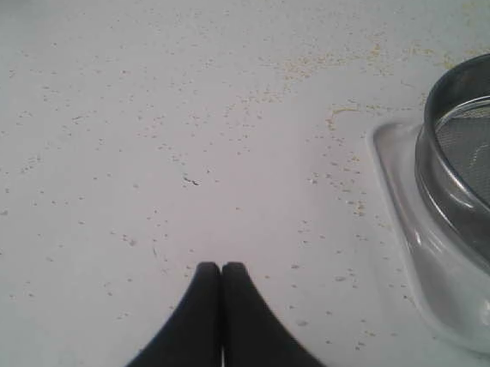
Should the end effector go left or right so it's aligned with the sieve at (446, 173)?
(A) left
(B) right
B
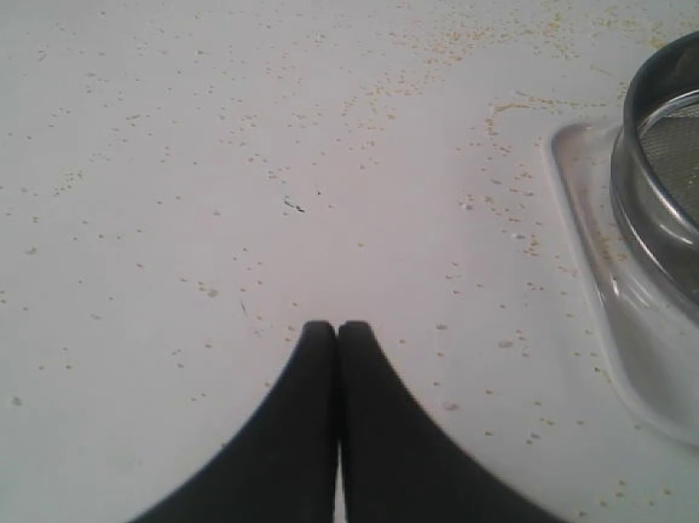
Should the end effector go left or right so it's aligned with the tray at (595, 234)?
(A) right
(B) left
A
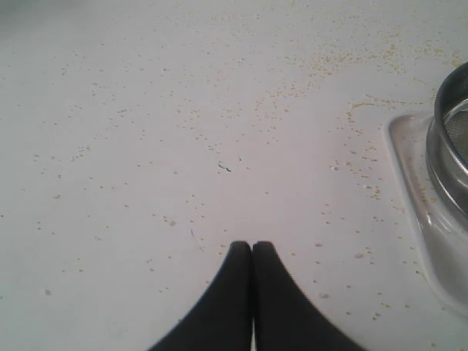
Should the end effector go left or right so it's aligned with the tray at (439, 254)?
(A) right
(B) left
A
